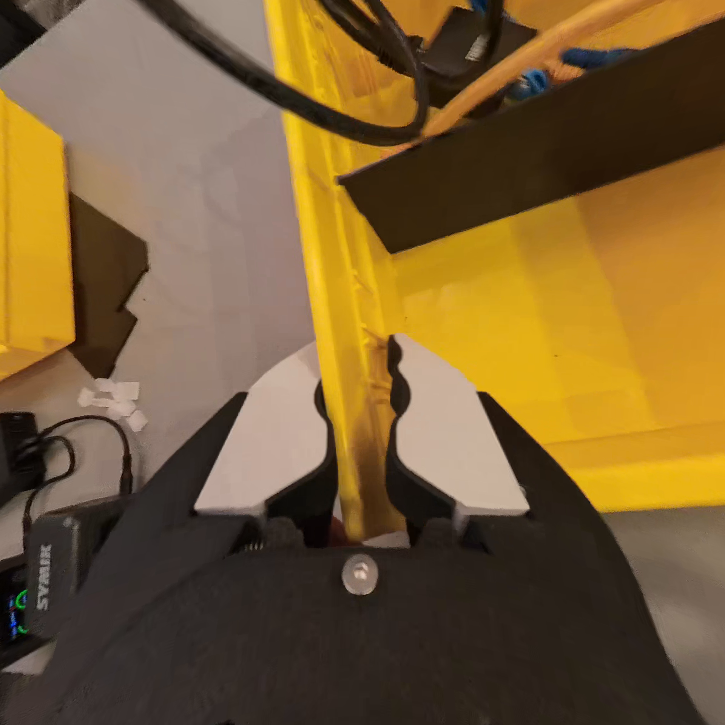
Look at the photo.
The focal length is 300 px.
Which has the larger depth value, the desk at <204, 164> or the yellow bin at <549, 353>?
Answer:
the desk
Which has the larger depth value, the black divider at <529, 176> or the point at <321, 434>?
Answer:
the black divider at <529, 176>
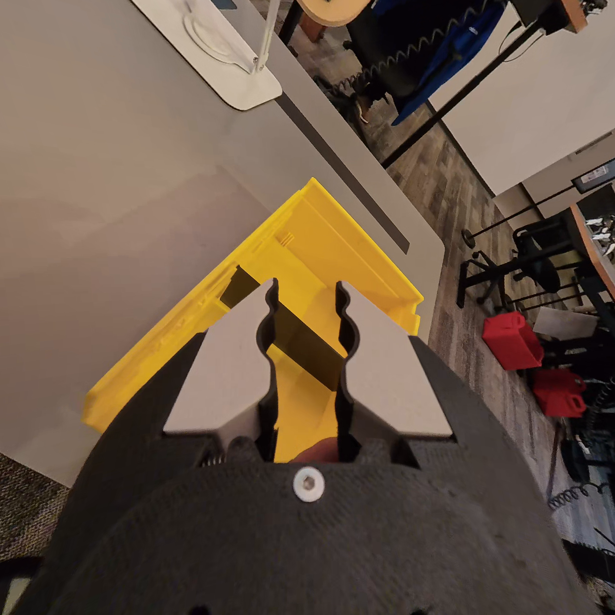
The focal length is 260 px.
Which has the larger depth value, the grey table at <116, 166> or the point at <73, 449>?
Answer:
the grey table at <116, 166>
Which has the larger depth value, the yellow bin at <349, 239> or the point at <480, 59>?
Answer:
the point at <480, 59>
